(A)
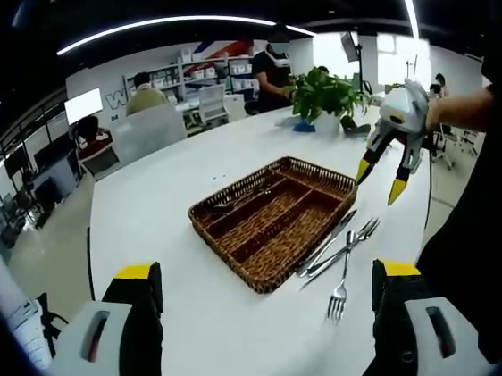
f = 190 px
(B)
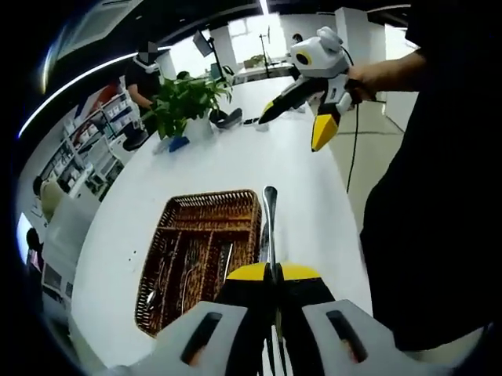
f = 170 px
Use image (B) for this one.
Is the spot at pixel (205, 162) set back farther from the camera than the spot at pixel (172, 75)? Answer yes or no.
No.
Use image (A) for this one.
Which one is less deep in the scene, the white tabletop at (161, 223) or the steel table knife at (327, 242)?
The steel table knife.
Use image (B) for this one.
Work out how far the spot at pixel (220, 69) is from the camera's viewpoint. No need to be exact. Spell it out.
One thousand five hundred twenty-seven millimetres.
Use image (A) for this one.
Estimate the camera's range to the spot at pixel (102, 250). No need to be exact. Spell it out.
Three hundred seventy millimetres.
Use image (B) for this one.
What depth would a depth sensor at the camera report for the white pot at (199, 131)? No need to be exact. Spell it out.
Six hundred seventy-nine millimetres.
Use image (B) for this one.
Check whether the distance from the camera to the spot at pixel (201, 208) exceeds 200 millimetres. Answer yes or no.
Yes.
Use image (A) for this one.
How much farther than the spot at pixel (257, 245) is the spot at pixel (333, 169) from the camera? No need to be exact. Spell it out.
Two hundred twenty-five millimetres.
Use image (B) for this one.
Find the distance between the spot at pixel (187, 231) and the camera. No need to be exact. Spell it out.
Three hundred twenty-nine millimetres.
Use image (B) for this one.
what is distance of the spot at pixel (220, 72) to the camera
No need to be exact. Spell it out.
One thousand five hundred forty-eight millimetres.
